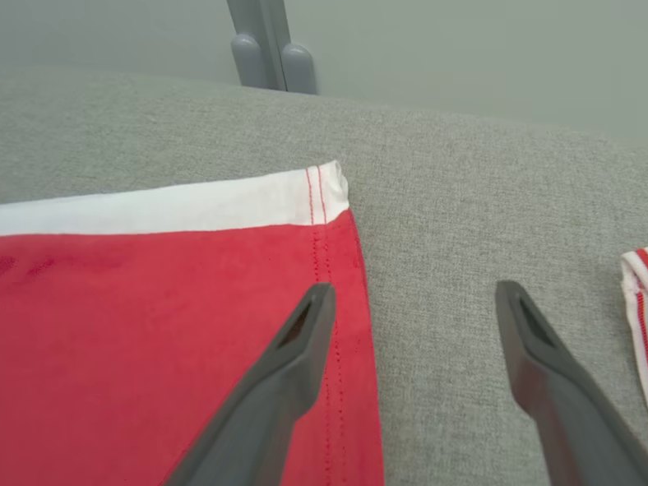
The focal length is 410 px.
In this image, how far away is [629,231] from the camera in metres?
0.179

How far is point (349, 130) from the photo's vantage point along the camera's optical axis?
0.243 metres

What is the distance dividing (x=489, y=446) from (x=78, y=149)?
24.4cm

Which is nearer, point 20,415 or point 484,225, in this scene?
point 20,415

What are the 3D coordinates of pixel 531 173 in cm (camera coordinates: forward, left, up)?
(21.1, -11.5, 3.9)

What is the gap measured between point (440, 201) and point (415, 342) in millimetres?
78

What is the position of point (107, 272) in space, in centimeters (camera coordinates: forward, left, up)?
(16.9, 8.0, -1.2)

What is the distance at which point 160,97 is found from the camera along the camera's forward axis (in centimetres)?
27.6

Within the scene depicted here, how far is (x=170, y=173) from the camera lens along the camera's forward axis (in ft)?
0.720

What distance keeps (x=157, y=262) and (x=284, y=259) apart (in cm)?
4.9

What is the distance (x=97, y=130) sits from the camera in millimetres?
250

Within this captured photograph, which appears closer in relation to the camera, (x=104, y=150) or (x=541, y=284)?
(x=541, y=284)

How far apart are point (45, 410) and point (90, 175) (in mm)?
121

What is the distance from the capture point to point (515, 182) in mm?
207

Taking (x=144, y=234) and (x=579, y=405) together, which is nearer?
(x=579, y=405)

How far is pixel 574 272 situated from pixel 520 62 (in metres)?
0.397

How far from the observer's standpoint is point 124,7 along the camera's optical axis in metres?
0.577

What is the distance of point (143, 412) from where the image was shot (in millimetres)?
137

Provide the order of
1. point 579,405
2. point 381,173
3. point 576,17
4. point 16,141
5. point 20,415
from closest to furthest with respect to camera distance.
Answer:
1. point 579,405
2. point 20,415
3. point 381,173
4. point 16,141
5. point 576,17

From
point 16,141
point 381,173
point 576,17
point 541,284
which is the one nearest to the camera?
point 541,284

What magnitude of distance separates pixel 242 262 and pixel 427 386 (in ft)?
0.279

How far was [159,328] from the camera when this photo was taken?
0.504ft

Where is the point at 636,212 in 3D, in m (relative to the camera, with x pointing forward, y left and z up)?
(0.188, -0.164, 0.017)
